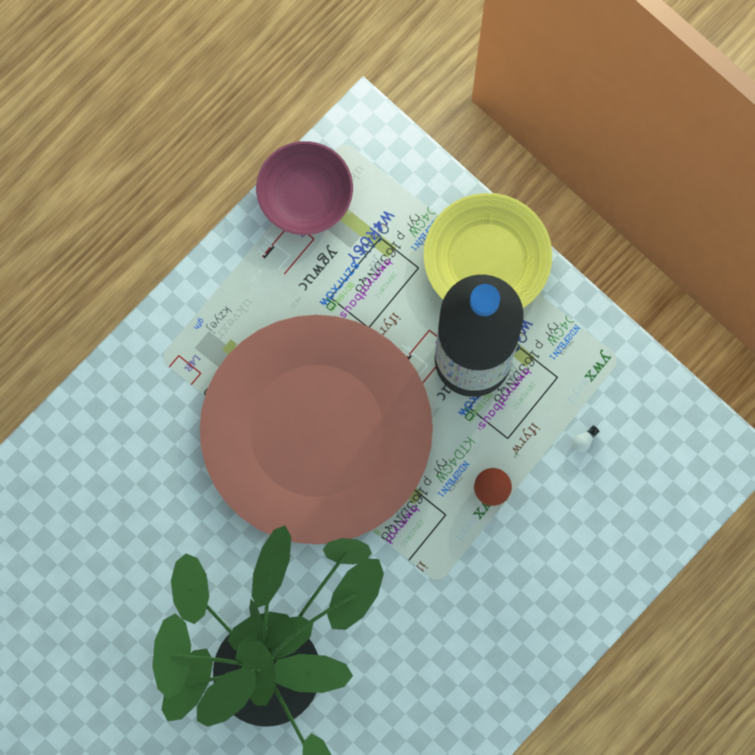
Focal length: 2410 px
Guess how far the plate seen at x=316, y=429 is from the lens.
about 2.73 metres
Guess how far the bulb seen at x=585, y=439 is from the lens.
about 2.72 metres
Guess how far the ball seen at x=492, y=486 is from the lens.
about 2.68 metres
